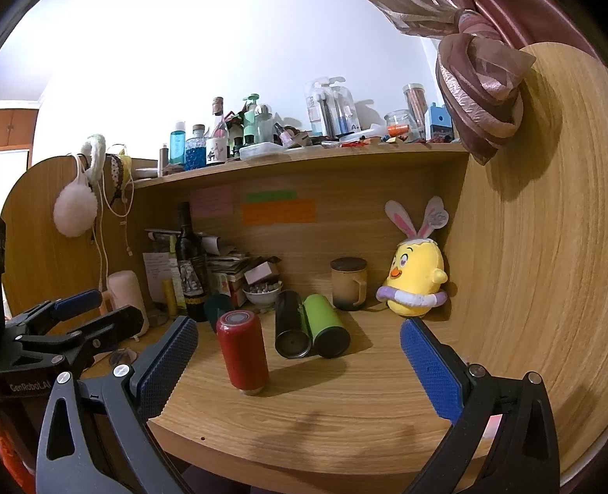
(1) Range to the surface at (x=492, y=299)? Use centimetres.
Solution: It's roughly 28.1 centimetres from the lens.
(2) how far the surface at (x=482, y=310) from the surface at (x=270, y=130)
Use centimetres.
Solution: About 57.2 centimetres.
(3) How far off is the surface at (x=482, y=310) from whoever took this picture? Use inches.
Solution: Maybe 12.3 inches.
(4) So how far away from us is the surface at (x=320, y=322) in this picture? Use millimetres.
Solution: 423 millimetres or so.
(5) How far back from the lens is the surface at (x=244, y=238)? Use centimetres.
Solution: 69.2 centimetres.
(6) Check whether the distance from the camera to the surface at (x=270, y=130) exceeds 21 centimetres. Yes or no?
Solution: Yes.
